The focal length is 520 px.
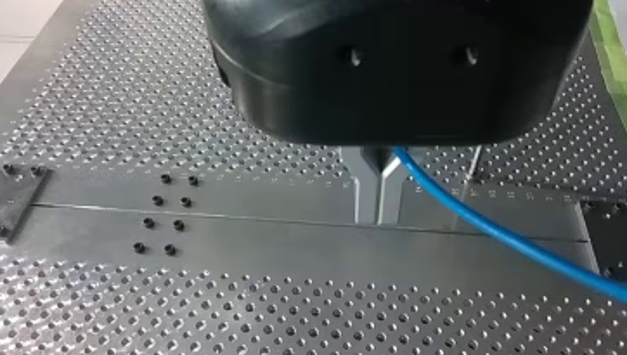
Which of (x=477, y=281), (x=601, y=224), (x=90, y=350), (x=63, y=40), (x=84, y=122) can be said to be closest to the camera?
(x=90, y=350)

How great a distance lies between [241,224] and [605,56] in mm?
559

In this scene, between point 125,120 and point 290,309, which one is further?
point 125,120

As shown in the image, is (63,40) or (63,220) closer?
(63,220)

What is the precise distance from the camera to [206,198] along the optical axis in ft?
1.863

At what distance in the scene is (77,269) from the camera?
0.513 metres

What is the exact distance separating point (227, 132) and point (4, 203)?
24.3 cm

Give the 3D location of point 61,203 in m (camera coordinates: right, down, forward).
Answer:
(-0.263, 0.027, 0.566)

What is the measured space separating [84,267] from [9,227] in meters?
0.096

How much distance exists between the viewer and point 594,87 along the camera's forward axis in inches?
26.74

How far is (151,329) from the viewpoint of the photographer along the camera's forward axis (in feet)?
1.541

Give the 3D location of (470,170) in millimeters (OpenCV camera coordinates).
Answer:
(173, -8, 572)

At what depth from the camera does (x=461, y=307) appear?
0.477 metres

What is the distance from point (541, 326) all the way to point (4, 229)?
1.712ft

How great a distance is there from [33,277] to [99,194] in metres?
0.107

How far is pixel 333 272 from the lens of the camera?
19.85 inches

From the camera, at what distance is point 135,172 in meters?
0.595

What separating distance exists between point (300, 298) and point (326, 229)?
8.3 centimetres

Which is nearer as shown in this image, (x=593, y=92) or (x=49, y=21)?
(x=593, y=92)

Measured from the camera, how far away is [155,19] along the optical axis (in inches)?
31.18

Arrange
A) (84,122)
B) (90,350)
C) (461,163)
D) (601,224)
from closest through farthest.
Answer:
(90,350)
(601,224)
(461,163)
(84,122)

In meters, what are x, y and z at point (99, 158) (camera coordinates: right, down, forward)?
(-0.241, -0.021, 0.609)

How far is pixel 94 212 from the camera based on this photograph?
0.558 metres
